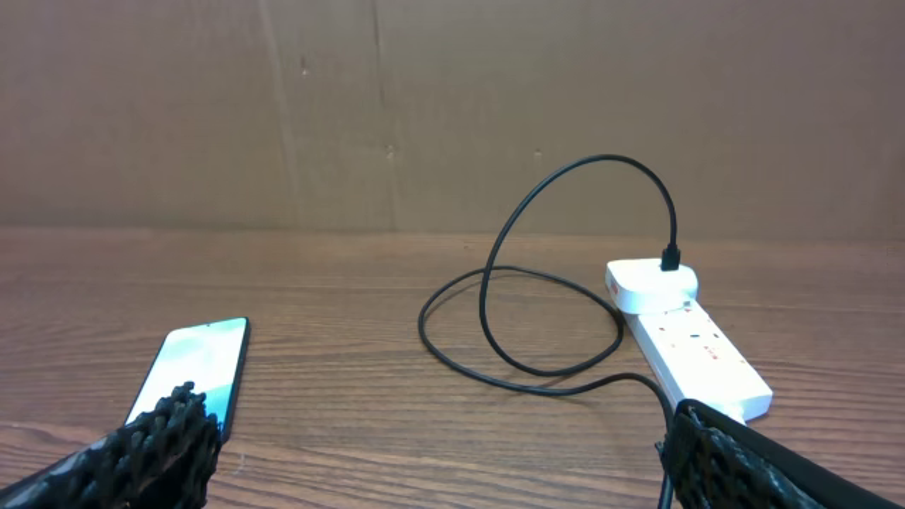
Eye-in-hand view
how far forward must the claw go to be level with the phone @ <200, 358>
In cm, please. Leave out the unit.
24.7
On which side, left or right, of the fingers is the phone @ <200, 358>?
left
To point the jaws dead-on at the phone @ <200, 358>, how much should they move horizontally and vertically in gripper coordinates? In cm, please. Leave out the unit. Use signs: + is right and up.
[-21.6, -17.6]
